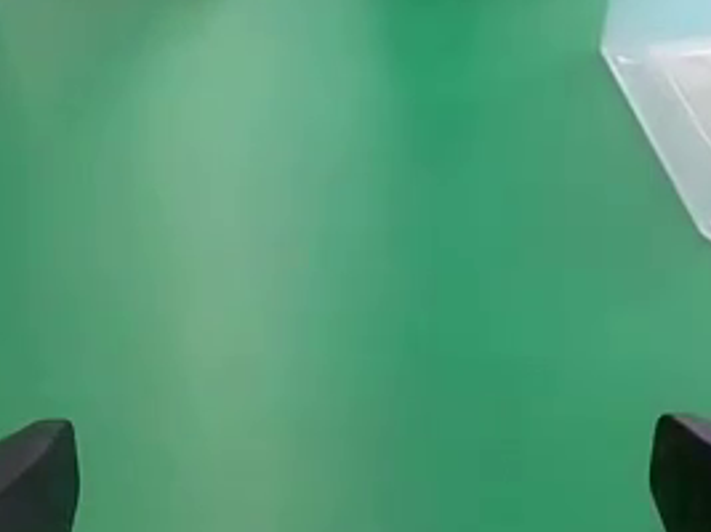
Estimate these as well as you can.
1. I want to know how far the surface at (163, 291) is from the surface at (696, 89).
Straight line: 25.3 centimeters.
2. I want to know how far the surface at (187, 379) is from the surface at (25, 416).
Straight line: 6.1 centimeters.
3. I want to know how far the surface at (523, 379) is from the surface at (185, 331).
Straight line: 13.1 centimeters.
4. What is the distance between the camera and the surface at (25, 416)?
31.0 centimeters or so.
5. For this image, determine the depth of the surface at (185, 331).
The camera is 33.6 centimeters from the surface at (185, 331).
